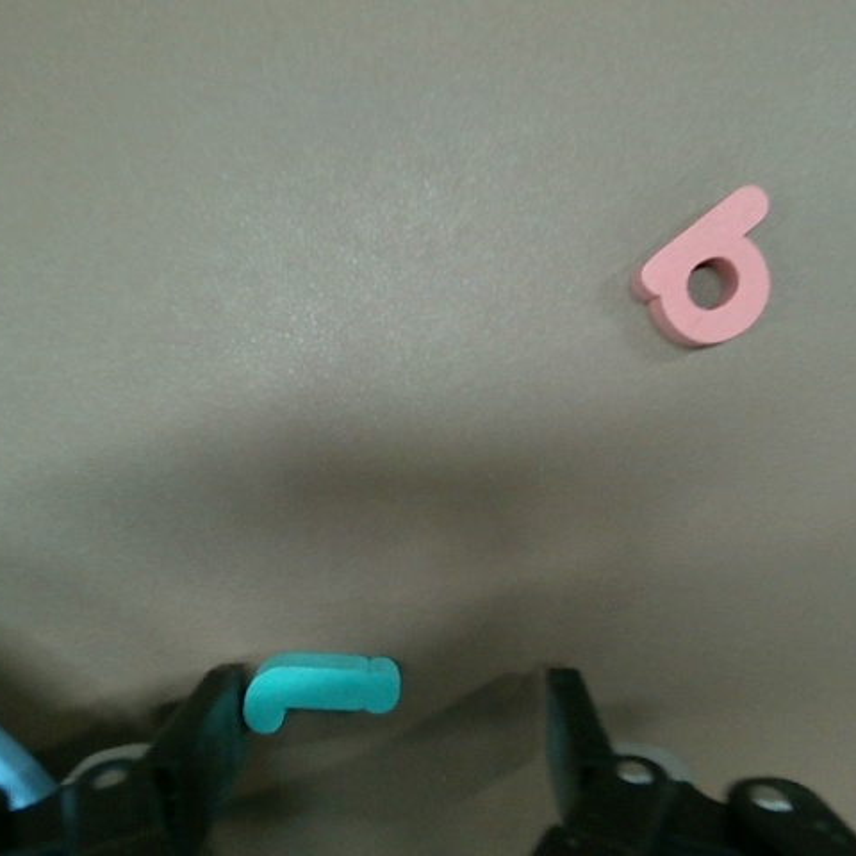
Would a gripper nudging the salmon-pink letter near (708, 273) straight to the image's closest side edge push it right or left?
right

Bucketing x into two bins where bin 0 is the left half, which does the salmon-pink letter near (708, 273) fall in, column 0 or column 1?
column 1

